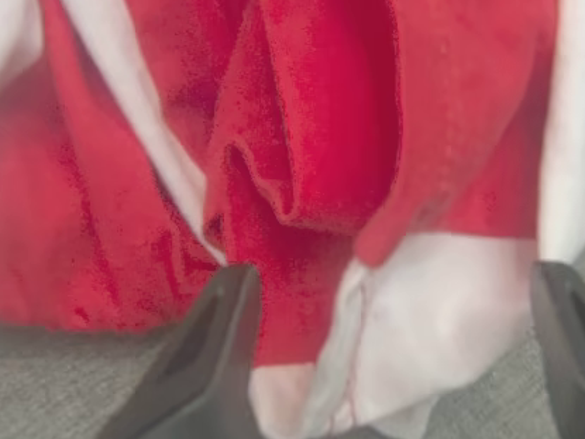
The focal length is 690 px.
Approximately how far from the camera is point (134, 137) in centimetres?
13.1

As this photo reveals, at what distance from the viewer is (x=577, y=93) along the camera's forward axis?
114 millimetres

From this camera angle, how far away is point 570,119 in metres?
0.114

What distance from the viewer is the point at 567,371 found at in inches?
3.31

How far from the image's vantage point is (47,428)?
138mm

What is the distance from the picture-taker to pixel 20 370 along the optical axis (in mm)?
143

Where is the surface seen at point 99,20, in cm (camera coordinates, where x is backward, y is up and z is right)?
(-12.8, 3.4, -3.3)

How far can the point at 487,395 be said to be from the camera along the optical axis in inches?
6.09

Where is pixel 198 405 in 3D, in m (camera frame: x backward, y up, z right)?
(-0.081, -0.021, -0.010)

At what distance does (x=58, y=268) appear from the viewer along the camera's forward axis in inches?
5.04

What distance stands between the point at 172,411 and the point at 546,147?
7.5cm

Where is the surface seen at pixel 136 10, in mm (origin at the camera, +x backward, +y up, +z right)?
(-132, 38, -28)

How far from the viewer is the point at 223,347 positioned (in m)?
0.090
